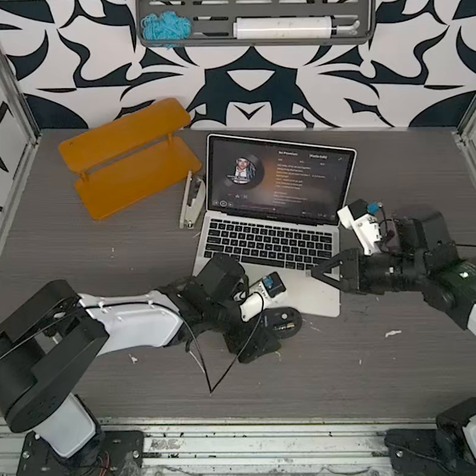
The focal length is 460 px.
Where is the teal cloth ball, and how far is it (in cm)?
(169, 28), 92.2 cm
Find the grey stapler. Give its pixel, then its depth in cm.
(195, 189), 107.6 cm
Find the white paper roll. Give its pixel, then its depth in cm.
(308, 30), 91.5 cm
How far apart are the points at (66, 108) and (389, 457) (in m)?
1.04
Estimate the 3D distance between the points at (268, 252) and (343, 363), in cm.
26.0
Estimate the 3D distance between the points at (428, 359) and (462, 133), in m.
0.66
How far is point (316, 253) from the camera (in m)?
0.98
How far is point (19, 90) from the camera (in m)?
1.15
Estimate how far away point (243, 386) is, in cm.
82.2
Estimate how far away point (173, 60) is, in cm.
110.5
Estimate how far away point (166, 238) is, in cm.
102.6
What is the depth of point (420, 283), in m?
0.60
